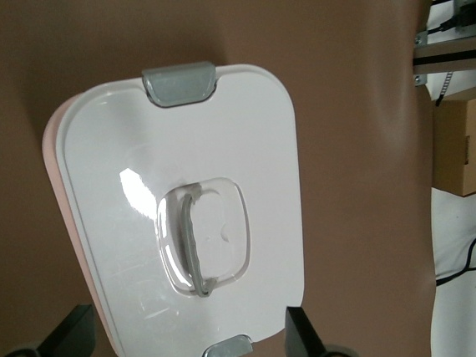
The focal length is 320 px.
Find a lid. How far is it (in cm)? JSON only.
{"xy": [192, 142], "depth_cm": 31.6}
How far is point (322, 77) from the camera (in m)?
0.471
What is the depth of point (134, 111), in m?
0.292
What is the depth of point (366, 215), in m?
0.565
